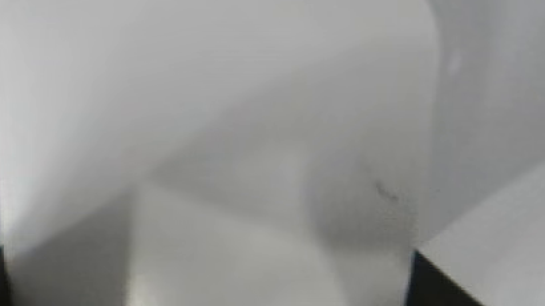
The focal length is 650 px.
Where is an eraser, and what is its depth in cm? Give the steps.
Pixel: (206, 153)
Edges: (0, 210), (415, 210)
Size in the image = 415 - 0 = 415 px
Real size: about 5.9 cm
Depth = focal length * real size / size in the image = 650 * 5.9 / 415 = 9.2 cm
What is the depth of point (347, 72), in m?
0.09
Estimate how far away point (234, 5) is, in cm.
8.3
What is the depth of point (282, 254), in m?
0.10
